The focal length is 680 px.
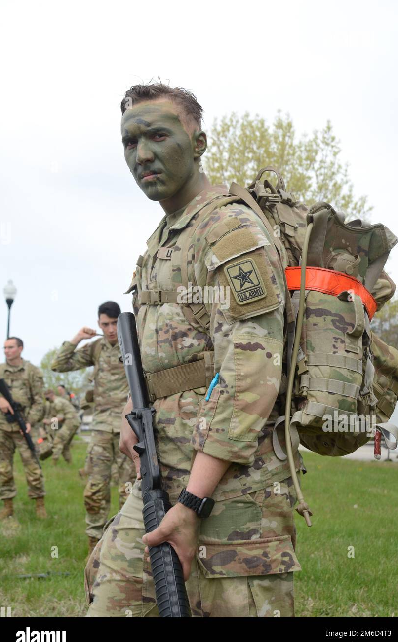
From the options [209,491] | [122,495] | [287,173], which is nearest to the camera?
[209,491]

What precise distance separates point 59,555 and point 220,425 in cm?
535

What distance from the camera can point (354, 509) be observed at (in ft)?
30.0

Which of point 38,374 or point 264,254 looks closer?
point 264,254

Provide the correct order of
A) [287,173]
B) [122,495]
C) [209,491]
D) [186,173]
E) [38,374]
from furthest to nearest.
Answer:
[287,173]
[38,374]
[122,495]
[186,173]
[209,491]

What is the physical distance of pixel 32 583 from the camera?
567 cm

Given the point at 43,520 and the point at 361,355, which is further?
the point at 43,520

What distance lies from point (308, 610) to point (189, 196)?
333cm

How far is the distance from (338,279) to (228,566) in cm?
112

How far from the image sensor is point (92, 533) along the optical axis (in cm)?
723

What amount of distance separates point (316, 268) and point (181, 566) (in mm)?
1177

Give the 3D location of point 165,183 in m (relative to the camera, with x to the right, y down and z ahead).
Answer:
(-0.14, -0.55, 2.75)

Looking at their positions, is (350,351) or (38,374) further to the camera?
(38,374)

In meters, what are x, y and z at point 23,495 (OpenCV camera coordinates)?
(-3.02, 3.01, 11.77)

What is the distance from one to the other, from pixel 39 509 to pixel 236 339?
27.2 ft

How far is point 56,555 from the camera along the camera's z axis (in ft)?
21.9

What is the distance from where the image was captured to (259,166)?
1924 cm

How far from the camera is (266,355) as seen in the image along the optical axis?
7.72 ft

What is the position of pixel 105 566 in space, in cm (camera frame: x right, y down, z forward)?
(-36, 94, 262)

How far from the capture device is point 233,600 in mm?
2362

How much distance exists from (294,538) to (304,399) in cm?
59

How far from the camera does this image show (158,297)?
8.94 feet

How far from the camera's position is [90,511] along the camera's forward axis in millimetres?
7480
